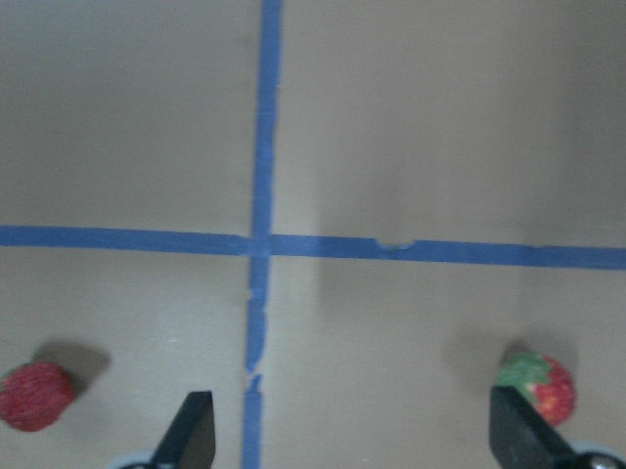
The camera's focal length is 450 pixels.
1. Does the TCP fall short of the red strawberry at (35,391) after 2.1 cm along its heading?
Yes
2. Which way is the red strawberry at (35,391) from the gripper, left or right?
Left, judging by the image.
